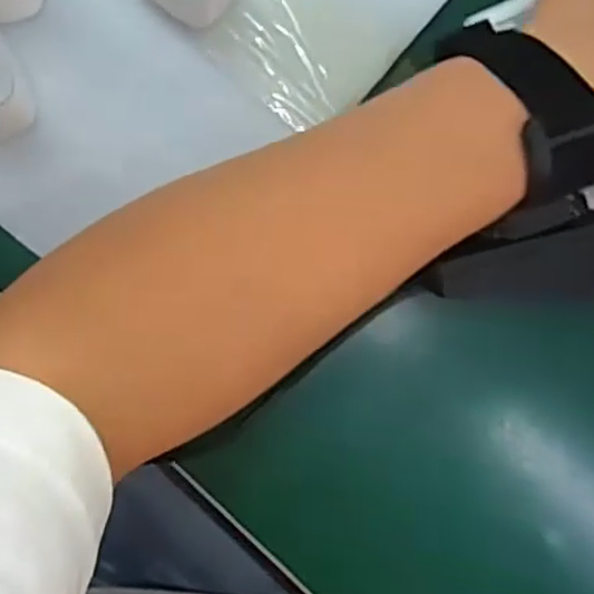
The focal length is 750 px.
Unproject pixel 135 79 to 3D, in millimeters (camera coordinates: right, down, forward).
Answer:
(-66, -89, 294)

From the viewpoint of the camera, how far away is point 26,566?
0.194 meters

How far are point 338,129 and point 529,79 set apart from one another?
6.4 centimetres

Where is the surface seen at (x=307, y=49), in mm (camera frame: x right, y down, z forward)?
(4, -103, 308)

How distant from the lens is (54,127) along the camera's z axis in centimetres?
29.2

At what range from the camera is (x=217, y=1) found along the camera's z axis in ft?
0.981

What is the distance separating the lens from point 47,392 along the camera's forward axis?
0.719ft

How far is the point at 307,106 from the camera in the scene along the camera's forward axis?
1.012 ft

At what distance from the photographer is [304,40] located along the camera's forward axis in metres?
0.307

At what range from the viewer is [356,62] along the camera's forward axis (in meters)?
0.309

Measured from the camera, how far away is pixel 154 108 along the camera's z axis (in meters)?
0.297

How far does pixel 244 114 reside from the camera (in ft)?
1.002

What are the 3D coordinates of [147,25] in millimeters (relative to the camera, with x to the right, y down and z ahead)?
(-61, -113, 294)
